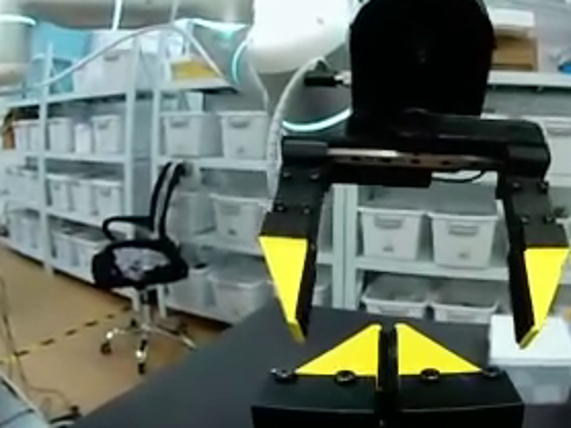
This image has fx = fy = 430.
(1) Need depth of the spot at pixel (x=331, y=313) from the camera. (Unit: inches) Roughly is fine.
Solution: About 29 inches
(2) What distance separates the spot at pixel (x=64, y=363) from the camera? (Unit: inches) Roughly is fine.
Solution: About 74 inches
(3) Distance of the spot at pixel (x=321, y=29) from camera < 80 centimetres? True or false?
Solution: True
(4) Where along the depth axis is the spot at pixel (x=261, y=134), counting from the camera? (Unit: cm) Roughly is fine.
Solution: About 210 centimetres
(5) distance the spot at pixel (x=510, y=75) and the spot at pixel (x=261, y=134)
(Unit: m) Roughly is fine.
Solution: About 1.18 metres
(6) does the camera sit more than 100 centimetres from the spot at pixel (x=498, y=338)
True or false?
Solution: False
